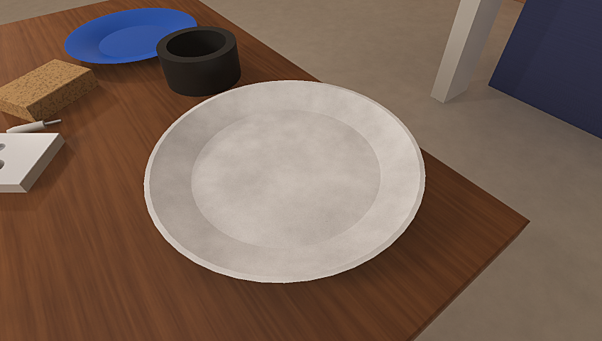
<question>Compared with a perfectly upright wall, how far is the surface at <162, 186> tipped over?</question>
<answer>62 degrees</answer>
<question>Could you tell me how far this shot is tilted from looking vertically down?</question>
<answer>43 degrees</answer>
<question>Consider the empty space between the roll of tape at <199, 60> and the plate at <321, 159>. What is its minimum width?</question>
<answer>3.6 cm</answer>
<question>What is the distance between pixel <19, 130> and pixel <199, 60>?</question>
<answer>21.5 cm</answer>
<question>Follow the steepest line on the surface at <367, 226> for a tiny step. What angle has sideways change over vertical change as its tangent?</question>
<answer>65 degrees</answer>
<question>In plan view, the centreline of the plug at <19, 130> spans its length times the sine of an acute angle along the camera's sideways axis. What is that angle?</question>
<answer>68 degrees</answer>
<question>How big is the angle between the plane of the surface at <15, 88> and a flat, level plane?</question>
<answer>0 degrees</answer>
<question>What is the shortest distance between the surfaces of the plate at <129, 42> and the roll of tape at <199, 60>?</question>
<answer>1.8 cm</answer>
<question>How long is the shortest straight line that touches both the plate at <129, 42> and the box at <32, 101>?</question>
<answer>1.9 cm</answer>
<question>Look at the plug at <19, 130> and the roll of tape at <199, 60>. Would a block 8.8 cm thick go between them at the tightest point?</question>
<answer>Yes</answer>
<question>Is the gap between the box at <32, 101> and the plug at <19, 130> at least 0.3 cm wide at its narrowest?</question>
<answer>Yes</answer>
